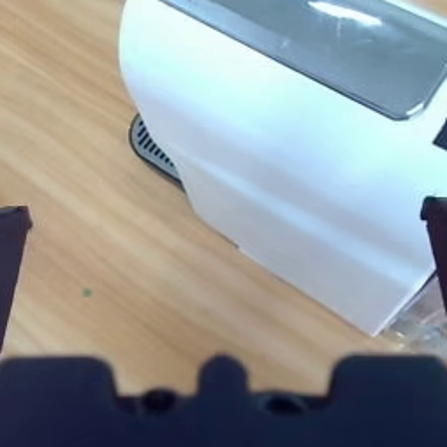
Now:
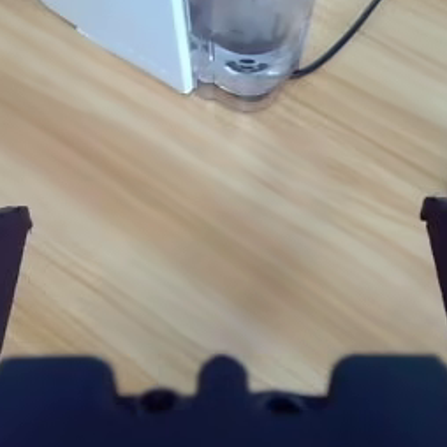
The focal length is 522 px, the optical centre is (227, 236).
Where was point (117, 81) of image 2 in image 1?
[289, 317]
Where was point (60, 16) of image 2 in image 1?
[220, 232]
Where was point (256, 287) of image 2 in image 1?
out of view
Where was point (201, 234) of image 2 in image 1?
out of view
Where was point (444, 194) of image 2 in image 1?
out of view
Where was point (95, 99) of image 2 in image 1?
[266, 339]
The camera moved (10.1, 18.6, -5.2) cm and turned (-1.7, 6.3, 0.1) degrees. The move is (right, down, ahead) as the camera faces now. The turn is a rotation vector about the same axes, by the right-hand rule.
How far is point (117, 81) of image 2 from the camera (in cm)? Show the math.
In image 1: (289, 317)
Lens distortion: small
With the camera's turn undone = (289, 317) rotated by (1.7, -6.3, -0.1) degrees = (231, 301)
Parallax in y = 301 - 81 = 220 px
Pixels from centre = 301 - 236 = 65 px
Depth = (focal length · move down - pixels from centre · move ahead) / parallax = (522 · 18.6 - 65 · (-5.2)) / 220 = (9709.2 - (-338)) / 220 = 10047.2 / 220 = 45.7 cm
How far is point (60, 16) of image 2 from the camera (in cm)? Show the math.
In image 1: (220, 232)
Lens distortion: small
With the camera's turn undone = (220, 232) rotated by (1.7, -6.3, -0.1) degrees = (162, 216)
Parallax in y = 216 - 16 = 200 px
Pixels from centre = 216 - 236 = -20 px
Depth = (focal length · move down - pixels from centre · move ahead) / parallax = (522 · 18.6 - (-20) · (-5.2)) / 200 = (9709.2 - 104) / 200 = 9605.2 / 200 = 48.0 cm
